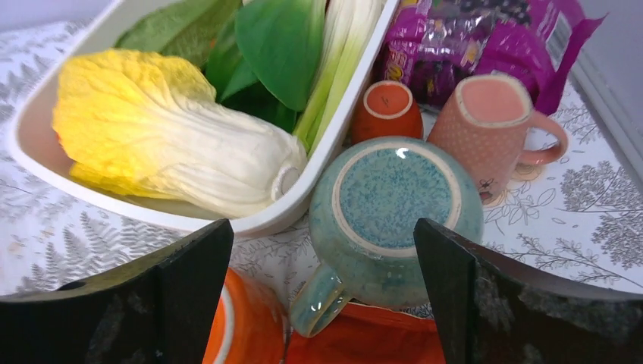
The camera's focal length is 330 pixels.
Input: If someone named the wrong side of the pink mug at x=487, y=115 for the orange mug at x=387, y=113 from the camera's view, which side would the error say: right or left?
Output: Right
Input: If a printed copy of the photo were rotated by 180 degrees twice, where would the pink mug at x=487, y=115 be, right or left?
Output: Right
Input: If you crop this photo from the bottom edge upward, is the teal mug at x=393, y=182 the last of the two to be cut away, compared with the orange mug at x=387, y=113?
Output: No
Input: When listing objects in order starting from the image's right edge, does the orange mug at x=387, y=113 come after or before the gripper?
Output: Before
